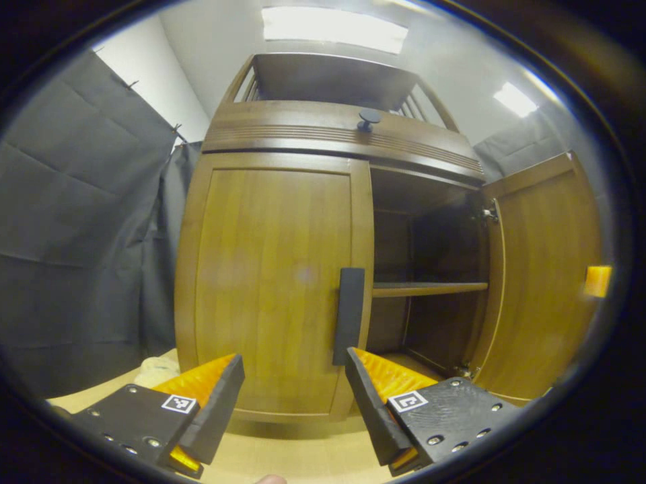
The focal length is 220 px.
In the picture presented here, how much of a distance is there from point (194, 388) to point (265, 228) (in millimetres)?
98

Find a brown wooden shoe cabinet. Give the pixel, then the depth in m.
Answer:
(287, 128), 0.113 m

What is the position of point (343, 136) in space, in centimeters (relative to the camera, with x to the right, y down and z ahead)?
(1.5, -7.2, 11.6)

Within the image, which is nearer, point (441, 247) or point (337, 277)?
point (337, 277)

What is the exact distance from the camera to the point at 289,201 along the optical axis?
10.5 centimetres

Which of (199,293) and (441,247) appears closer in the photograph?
(199,293)

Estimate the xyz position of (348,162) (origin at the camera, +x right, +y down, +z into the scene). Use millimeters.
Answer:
(15, -50, 112)

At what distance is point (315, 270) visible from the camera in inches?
4.08

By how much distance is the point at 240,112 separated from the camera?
0.372 feet

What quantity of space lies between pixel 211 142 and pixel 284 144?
46mm

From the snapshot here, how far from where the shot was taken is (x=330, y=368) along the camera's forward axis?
10.1cm

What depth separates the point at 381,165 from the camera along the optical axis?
0.12 m

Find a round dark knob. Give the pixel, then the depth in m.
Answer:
(367,119), 0.108 m

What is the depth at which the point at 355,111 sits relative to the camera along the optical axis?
4.88 inches

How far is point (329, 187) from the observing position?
0.357ft

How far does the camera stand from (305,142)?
112 mm

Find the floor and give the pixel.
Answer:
[293, 450]

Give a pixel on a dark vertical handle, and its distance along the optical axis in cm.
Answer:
(350, 314), 9.8 cm

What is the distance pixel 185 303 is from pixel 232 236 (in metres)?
0.05

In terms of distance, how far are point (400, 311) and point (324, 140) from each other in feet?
0.67
